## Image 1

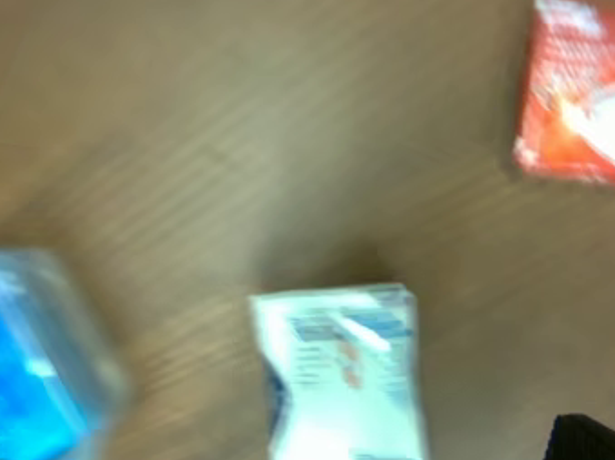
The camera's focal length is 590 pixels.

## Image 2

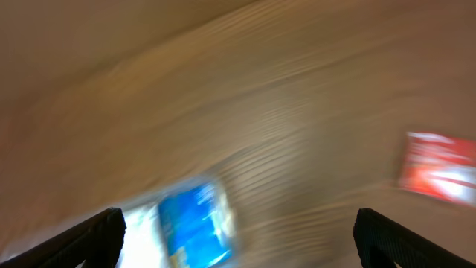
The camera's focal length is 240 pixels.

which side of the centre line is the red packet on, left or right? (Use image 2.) right
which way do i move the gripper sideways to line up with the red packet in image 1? right
